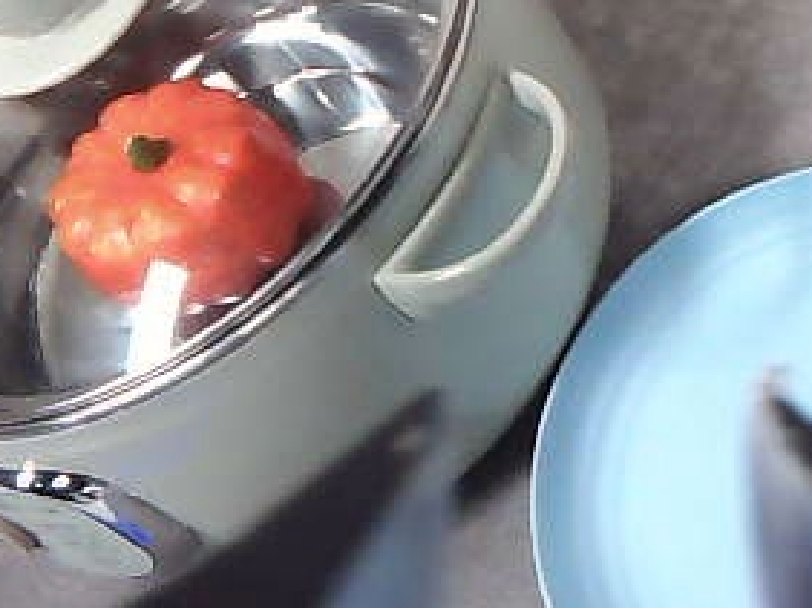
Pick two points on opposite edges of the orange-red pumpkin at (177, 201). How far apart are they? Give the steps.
True size ≈ 7.6 cm
Edge pixels: (93, 286), (264, 115)
Size in pixels = √((264 − 93)² + (286 − 115)²) = 242 px
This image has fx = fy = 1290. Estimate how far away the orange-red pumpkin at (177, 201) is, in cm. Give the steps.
Distance from the camera = focal length × true size ÷ size in pixels = 1290 × 7.6 ÷ 242 = 40.5 cm
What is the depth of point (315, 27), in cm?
49.5
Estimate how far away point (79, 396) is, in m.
0.332
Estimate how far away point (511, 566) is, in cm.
42.0
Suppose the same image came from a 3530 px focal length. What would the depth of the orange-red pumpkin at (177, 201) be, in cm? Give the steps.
Distance from the camera = focal length × true size ÷ size in pixels = 3530 × 7.6 ÷ 242 = 110.9 cm
